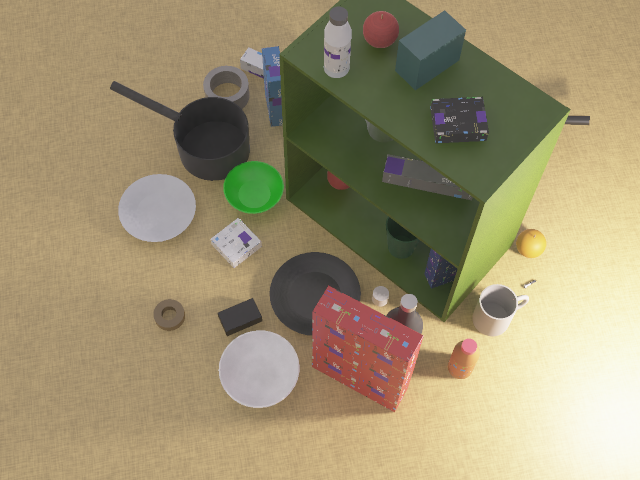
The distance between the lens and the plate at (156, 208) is 6.9 ft.
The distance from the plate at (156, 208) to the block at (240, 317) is 1.1 ft.
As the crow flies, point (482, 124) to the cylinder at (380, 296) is 1.8 ft.
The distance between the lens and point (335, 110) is 6.3 ft.
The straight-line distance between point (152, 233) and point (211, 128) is 1.0 ft.
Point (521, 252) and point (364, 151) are 1.4 ft apart.
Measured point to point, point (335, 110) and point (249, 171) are 1.0 ft apart.
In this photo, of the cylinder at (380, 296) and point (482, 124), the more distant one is the cylinder at (380, 296).
